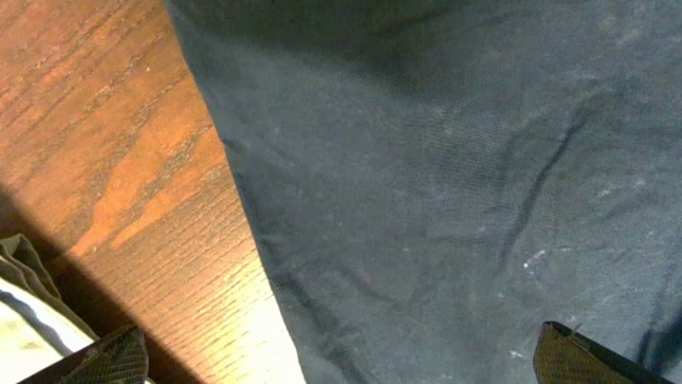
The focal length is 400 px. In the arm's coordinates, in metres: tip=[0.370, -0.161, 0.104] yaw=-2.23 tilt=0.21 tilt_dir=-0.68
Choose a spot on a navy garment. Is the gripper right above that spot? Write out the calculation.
Navy garment: pixel (478, 138)
Spot straight below the gripper: (337, 234)
Offset right in the picture ~ 0.060 m
Offset up in the picture ~ 0.049 m
Picture right, in the arm's axes = (cos(yaw), sin(yaw)) = (cos(-2.23), sin(-2.23)) = (-0.612, -0.790)
Picture up, in the arm's axes = (-sin(yaw), cos(yaw)) = (0.790, -0.612)
Move = offset right * picture right + offset up * picture up = 0.060 * (-0.612, -0.790) + 0.049 * (0.790, -0.612) = (0.002, -0.077) m
Goal = tip + move = (0.370, -0.161) + (0.002, -0.077) = (0.372, -0.238) m
Distance to move = sqrt(0.002**2 + (-0.077)**2) = 0.077 m
Lined up (within 0.02 m)? 0.077 >= 0.02, so no
